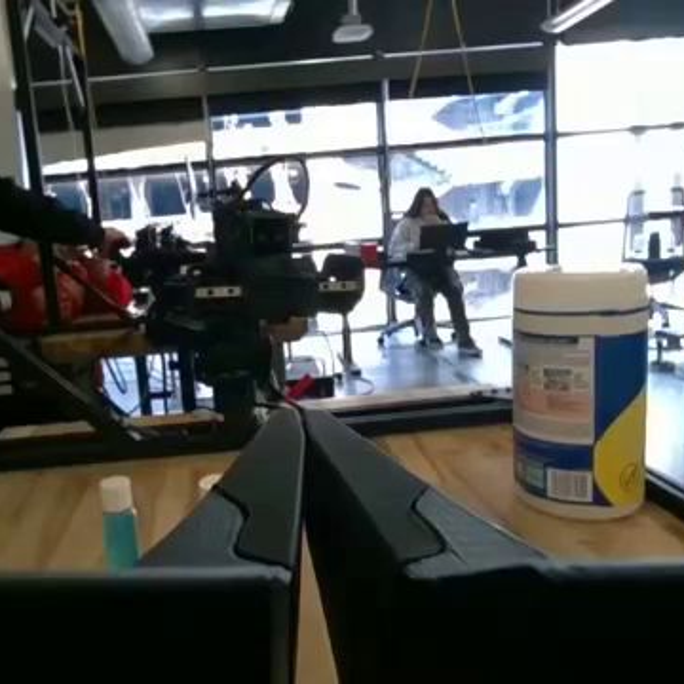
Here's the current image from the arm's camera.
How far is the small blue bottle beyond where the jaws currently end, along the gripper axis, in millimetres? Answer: 303
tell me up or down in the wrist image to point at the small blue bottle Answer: down
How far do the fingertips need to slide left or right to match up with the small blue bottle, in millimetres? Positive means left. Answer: +112
